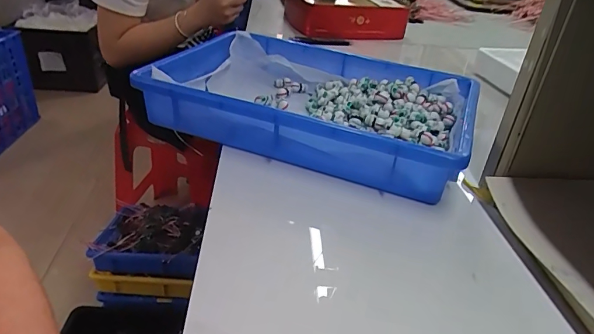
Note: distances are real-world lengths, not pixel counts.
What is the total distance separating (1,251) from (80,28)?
91.76 inches

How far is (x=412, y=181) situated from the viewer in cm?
40.6

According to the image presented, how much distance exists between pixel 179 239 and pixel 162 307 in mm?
171

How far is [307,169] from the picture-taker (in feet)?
1.499

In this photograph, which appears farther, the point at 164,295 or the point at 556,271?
the point at 164,295

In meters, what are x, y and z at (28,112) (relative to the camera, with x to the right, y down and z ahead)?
(-1.221, -0.248, 1.954)

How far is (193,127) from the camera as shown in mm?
484

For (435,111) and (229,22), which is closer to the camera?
(435,111)

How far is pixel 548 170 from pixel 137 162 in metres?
1.250

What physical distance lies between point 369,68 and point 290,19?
513 millimetres

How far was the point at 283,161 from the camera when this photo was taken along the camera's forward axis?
46.5cm

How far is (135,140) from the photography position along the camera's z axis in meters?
1.192

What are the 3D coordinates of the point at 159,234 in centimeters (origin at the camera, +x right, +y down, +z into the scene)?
(-35.1, 17.2, 109.8)

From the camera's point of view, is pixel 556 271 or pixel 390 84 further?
pixel 390 84

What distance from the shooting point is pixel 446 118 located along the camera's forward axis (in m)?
0.537

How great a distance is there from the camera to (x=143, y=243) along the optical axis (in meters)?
1.076

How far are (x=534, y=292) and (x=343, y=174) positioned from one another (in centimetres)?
19.7

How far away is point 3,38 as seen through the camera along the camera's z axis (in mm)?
1759

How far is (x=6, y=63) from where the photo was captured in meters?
1.784

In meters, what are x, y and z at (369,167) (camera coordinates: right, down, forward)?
(0.070, 0.000, 0.416)

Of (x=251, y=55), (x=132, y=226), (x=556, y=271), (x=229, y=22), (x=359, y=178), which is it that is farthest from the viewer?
(x=132, y=226)

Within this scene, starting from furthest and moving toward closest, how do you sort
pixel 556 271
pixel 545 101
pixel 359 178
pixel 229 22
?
1. pixel 229 22
2. pixel 359 178
3. pixel 545 101
4. pixel 556 271

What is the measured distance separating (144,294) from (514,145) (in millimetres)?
943
